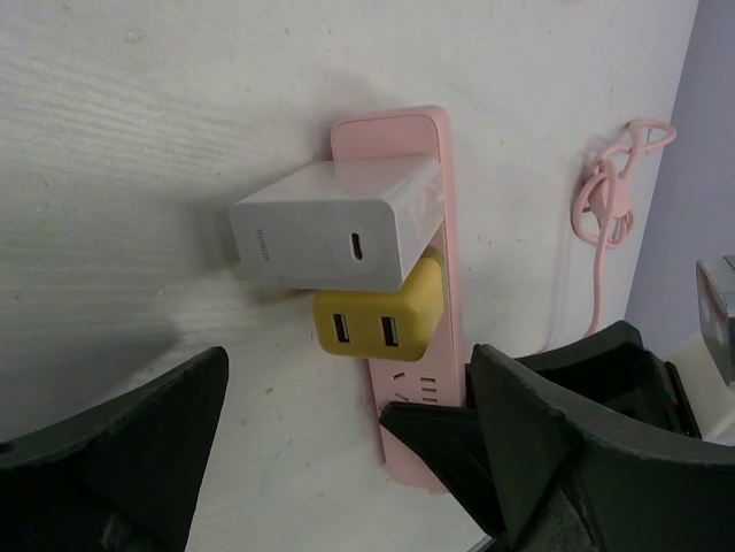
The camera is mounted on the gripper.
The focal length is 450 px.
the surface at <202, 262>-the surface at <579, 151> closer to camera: surface at <202, 262>
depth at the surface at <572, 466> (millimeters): 78
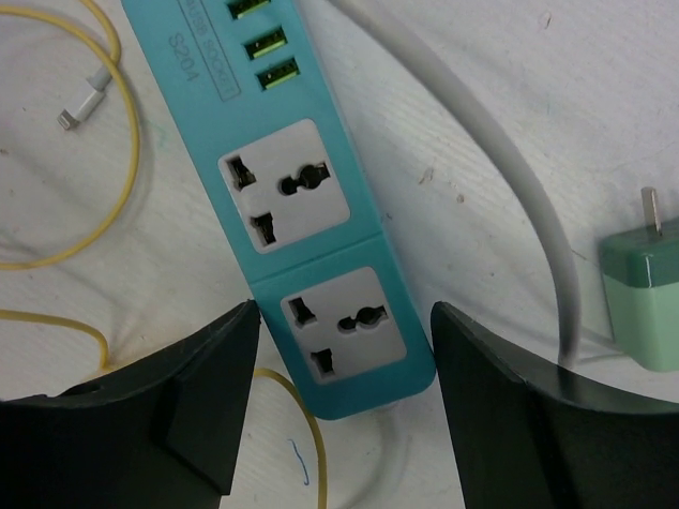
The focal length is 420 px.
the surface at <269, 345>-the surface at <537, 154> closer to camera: surface at <537, 154>
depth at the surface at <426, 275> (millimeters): 163
